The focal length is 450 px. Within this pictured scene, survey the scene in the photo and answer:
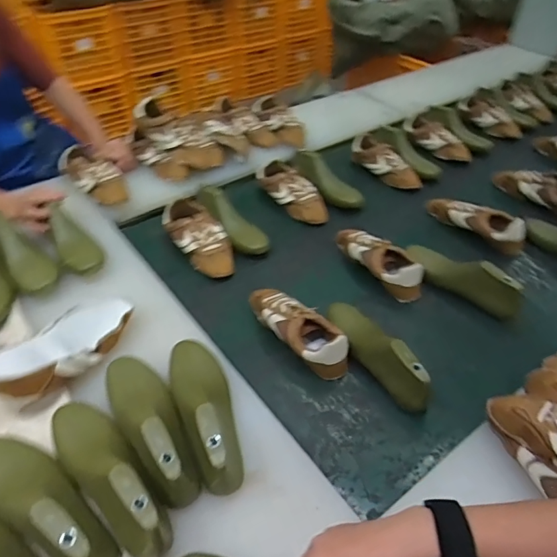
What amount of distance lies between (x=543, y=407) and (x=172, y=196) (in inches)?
35.15

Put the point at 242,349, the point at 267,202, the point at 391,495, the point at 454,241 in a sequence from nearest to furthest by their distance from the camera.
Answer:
1. the point at 391,495
2. the point at 242,349
3. the point at 454,241
4. the point at 267,202

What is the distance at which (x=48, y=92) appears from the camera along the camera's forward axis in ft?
4.168

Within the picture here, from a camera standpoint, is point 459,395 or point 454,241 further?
point 454,241

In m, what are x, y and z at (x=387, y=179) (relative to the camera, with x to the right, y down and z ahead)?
(0.311, -0.280, 1.287)

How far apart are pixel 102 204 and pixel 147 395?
58.7 centimetres

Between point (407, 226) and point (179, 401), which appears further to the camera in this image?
point (407, 226)

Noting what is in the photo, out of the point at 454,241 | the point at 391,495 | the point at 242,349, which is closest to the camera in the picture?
the point at 391,495

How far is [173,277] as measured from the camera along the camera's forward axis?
986mm

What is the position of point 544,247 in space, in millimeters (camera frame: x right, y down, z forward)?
(660, -77, 1104)

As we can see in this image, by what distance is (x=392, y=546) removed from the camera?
0.344 m

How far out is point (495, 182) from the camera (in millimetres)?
1331

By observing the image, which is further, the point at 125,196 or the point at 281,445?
the point at 125,196

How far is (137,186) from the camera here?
43.99 inches

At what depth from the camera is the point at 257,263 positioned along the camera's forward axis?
101.9 cm

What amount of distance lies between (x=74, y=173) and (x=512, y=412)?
1056 mm

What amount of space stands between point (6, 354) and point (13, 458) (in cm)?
14.7

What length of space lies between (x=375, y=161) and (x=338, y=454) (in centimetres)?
87.0

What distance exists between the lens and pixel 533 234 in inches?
43.48

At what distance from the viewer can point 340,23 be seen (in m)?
2.118

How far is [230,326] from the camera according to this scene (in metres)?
0.878

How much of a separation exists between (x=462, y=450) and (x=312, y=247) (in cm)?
52.8

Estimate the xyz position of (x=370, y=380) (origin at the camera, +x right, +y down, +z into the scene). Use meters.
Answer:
(0.159, 0.176, 0.771)
